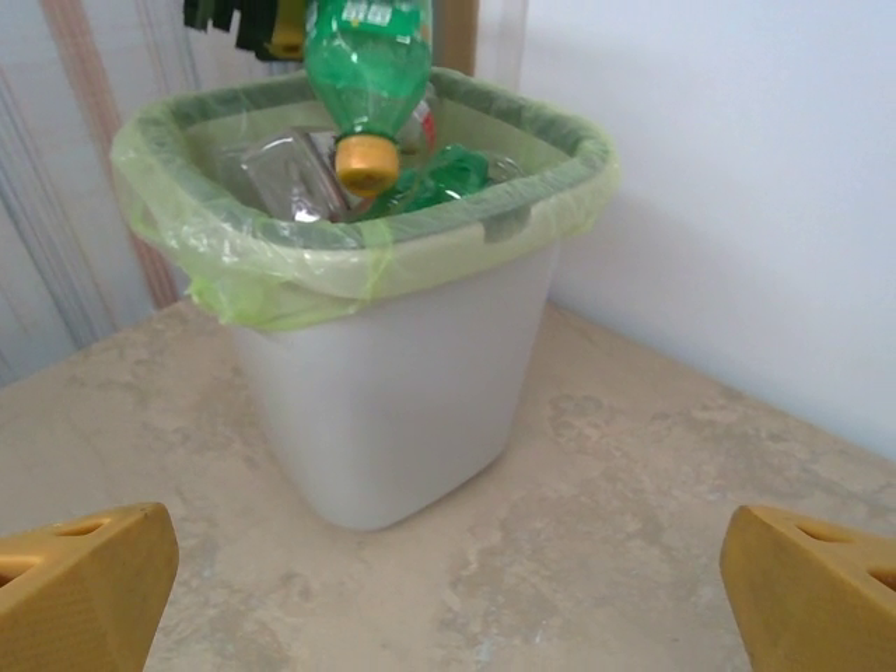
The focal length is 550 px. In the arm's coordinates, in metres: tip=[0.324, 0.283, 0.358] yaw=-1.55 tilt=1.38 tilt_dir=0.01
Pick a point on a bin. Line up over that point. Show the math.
Bin: pixel (408, 378)
Going straight down, the gripper lands: below the picture
Offset right in the picture: about -0.019 m
Offset up in the picture: about 0.192 m
Picture right, in the arm's axes = (cos(yaw), sin(yaw)) = (cos(-1.55), sin(-1.55)) = (0.021, -1.000)
Picture up, in the arm's axes = (-sin(yaw), cos(yaw)) = (1.000, 0.021)
Move = offset right * picture right + offset up * picture up = -0.019 * (0.021, -1.000) + 0.192 * (1.000, 0.021) = (0.192, 0.023) m
Goal = tip + move = (0.324, 0.283) + (0.192, 0.023) = (0.516, 0.306) m
Distance to move = sqrt(0.192^2 + 0.023^2) = 0.193 m
Already lined up (within 0.02 m)? 0.193 >= 0.02, so no
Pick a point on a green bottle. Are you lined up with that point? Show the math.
Green bottle: pixel (367, 70)
Going straight down, the gripper lands: below the picture
Offset right in the picture: about -0.039 m
Offset up in the picture: about 0.224 m
Picture right, in the arm's axes = (cos(yaw), sin(yaw)) = (cos(-1.55), sin(-1.55)) = (0.021, -1.000)
Picture up, in the arm's axes = (-sin(yaw), cos(yaw)) = (1.000, 0.021)
Move = offset right * picture right + offset up * picture up = -0.039 * (0.021, -1.000) + 0.224 * (1.000, 0.021) = (0.223, 0.044) m
Goal = tip + move = (0.324, 0.283) + (0.223, 0.044) = (0.547, 0.327) m
Distance to move = sqrt(0.223^2 + 0.044^2) = 0.227 m
Lined up (within 0.02 m)? 0.227 >= 0.02, so no
